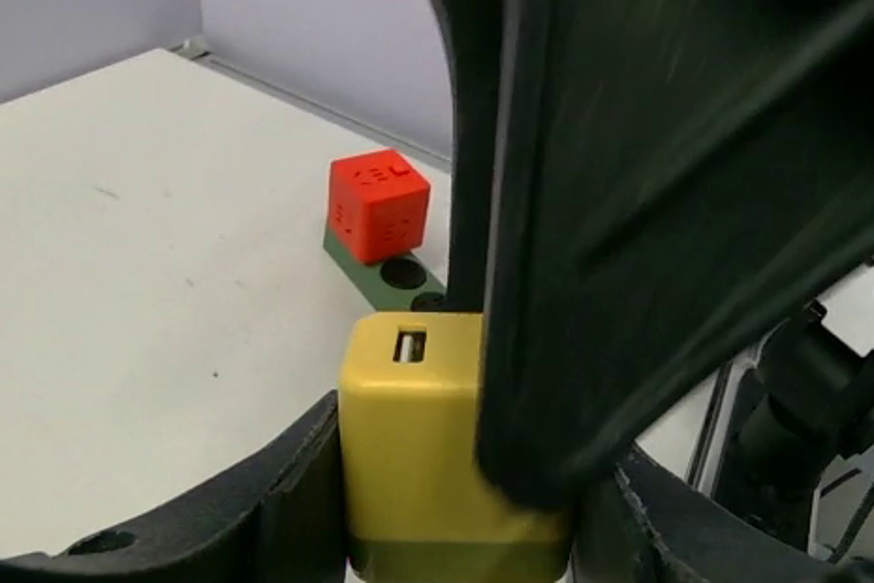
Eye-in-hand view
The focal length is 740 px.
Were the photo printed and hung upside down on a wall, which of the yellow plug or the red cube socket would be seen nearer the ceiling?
the yellow plug
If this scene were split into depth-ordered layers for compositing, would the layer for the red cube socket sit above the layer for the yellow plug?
no
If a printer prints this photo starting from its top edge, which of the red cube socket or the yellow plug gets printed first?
the red cube socket
